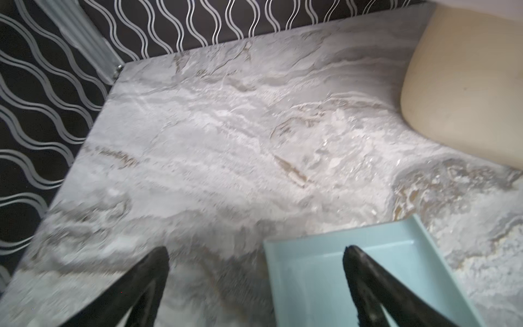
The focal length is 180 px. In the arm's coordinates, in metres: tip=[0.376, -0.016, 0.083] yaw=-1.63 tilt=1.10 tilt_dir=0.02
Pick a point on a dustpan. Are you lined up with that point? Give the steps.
Dustpan: at (308, 282)
Going straight down, the gripper lands at: (268, 274)
Offset right in the picture: about 0.032 m
Offset up in the picture: about -0.005 m
Picture right, in the arm's axes = (cos(yaw), sin(yaw)) = (cos(-1.63), sin(-1.63)) = (-0.059, -0.998)
Picture up, in the arm's axes = (-sin(yaw), cos(yaw)) = (0.998, -0.059)
Move = offset right * picture right + offset up * picture up = 0.032 * (-0.059, -0.998) + (-0.005) * (0.998, -0.059) = (-0.007, -0.032) m
Target = tip + move = (0.376, -0.016) + (-0.007, -0.032) = (0.369, -0.048) m
Distance to move = sqrt((-0.007)^2 + (-0.032)^2) = 0.033 m
Lined up (within 0.02 m)? 0.033 >= 0.02, so no
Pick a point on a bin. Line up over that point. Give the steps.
Bin: at (466, 84)
Going straight down, the gripper lands at: (268, 274)
Offset right in the picture: about 0.170 m
Offset up in the picture: about 0.111 m
Picture right, in the arm's axes = (cos(yaw), sin(yaw)) = (cos(-1.63), sin(-1.63)) = (-0.059, -0.998)
Picture up, in the arm's axes = (-sin(yaw), cos(yaw)) = (0.998, -0.059)
Move = offset right * picture right + offset up * picture up = 0.170 * (-0.059, -0.998) + 0.111 * (0.998, -0.059) = (0.101, -0.176) m
Target = tip + move = (0.376, -0.016) + (0.101, -0.176) = (0.477, -0.192) m
Distance to move = sqrt(0.101^2 + (-0.176)^2) = 0.203 m
Lined up before the move (within 0.02 m)? 0.203 >= 0.02, so no
